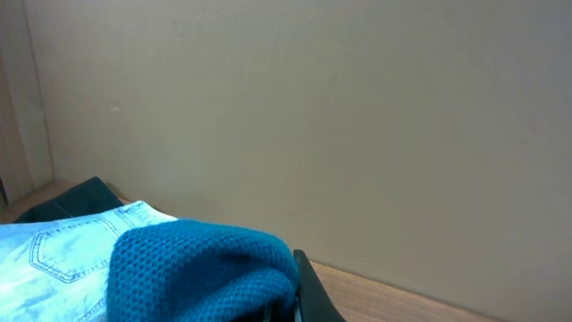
Operator: Tell me the depth offset from the spot at column 65, row 266 to the spot at column 70, row 72.
[A] 13.6 cm
[B] 8.5 cm
Robot: [B] 8.5 cm
Operator: How far would I have to move to get from the spot at column 298, row 176 to the spot at column 28, row 155 in a straight line?
[A] 43.0 cm
[B] 60.3 cm
Robot: [B] 60.3 cm
Operator: For this image, determine the depth of the spot at column 28, row 155.
[A] 63.8 cm
[B] 10.5 cm
[C] 35.0 cm
[D] 19.2 cm
Robot: [A] 63.8 cm
Operator: When you look at this picture and think about how far things are from the camera, which would you say is nearer, the spot at column 356, row 283 or the spot at column 298, row 176?
[A] the spot at column 298, row 176
[B] the spot at column 356, row 283
Robot: [A] the spot at column 298, row 176
Operator: what is distance of the spot at column 126, row 15 to the camera
[A] 26.2 cm
[B] 47.7 cm
Robot: [B] 47.7 cm
Operator: How far away from the viewer does the spot at column 491, row 16 sit?
[A] 22.5 cm
[B] 63.3 cm
[C] 37.7 cm
Robot: [C] 37.7 cm
Operator: How far is the spot at column 356, row 283 located from the spot at column 491, row 16?
[A] 30.2 cm
[B] 8.9 cm
[C] 16.4 cm
[D] 55.5 cm
Robot: [D] 55.5 cm
